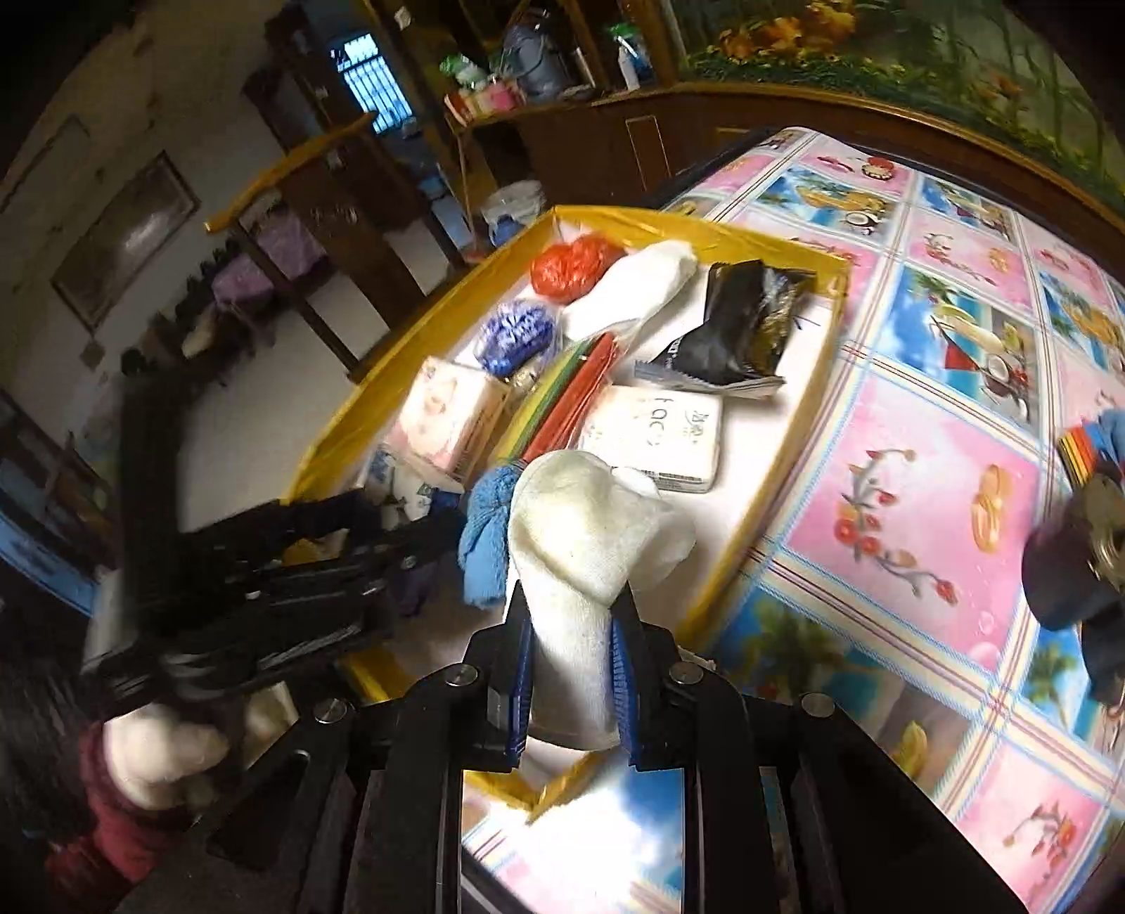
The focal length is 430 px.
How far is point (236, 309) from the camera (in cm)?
206.1
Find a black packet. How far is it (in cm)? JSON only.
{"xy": [739, 323], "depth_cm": 19.9}
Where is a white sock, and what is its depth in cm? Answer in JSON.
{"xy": [591, 549], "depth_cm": 11.1}
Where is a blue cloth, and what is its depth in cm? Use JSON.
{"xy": [486, 535], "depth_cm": 16.9}
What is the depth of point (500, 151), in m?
1.498
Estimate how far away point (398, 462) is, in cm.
21.7
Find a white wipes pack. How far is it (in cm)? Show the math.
Pixel: (658, 435)
Edge pixels: (582, 426), (719, 448)
Size in the image = √((719 - 582)² + (448 - 426)²) = 139 px
Actual size ≈ 6.5 cm
Depth = focal length · actual size / size in the image = 430 · 6.5 / 139 = 20.1 cm
